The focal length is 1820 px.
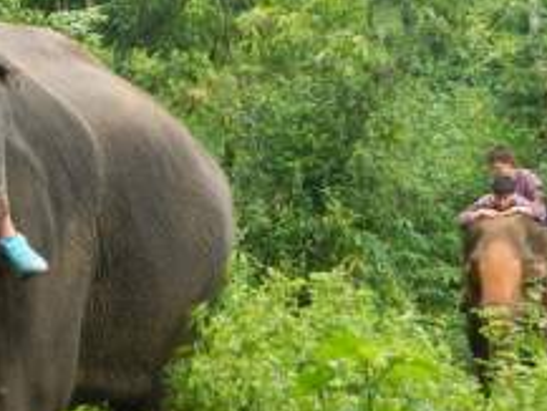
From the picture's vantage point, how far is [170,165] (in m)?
6.29

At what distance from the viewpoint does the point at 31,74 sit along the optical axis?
540cm

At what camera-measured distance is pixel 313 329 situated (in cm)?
681

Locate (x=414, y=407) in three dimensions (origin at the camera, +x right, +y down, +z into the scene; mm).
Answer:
(421, 602, 5450)

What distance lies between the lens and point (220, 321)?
5876 mm

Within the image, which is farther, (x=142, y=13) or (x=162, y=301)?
(x=142, y=13)

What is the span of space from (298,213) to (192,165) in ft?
28.0

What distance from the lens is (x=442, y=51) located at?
17.2 m

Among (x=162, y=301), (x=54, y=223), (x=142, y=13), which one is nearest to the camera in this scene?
(x=54, y=223)

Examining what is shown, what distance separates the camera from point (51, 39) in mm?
6390

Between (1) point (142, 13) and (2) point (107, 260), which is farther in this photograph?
(1) point (142, 13)

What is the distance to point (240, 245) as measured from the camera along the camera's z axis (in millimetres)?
14789

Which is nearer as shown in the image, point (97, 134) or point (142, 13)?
point (97, 134)

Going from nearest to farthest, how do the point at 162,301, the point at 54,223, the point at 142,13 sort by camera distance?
the point at 54,223
the point at 162,301
the point at 142,13

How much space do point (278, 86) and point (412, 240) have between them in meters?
1.85

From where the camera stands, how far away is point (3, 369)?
4555 mm

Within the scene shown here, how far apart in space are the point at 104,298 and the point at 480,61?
12973mm

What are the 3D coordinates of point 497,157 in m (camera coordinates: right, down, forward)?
(1.54, -0.33, 12.46)

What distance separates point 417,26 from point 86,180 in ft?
38.6

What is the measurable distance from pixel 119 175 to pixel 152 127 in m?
0.62

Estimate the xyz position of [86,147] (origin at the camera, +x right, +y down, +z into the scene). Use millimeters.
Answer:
(-540, -168, 5258)

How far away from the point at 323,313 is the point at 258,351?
0.94 m

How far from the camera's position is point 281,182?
15564 mm
